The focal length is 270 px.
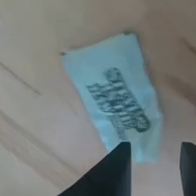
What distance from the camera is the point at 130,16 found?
0.310 feet

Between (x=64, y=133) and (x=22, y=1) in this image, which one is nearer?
(x=22, y=1)

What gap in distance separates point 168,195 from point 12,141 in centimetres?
9.0

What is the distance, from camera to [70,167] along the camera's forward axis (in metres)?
0.14

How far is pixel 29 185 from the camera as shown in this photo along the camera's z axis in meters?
0.17

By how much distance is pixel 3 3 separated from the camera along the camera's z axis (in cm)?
11.7

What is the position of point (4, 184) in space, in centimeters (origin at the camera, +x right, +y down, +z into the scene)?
(-6.0, 5.6, 17.9)

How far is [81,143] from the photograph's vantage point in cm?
13.3

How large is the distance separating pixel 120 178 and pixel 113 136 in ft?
0.17

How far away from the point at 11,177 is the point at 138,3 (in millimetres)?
134

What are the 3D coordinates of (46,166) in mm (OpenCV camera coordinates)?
(-28, 38, 153)

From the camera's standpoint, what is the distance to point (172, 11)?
8.7 cm

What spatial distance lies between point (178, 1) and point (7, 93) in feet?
0.31

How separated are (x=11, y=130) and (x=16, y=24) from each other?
0.198ft

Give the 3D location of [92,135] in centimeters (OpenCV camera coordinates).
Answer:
(-0.2, 1.8, 12.7)

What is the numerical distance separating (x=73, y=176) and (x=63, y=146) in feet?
0.06

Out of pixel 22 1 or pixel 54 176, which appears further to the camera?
pixel 54 176

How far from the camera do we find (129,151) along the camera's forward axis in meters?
0.09

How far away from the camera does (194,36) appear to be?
0.09 meters

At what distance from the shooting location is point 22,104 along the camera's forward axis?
0.14 m
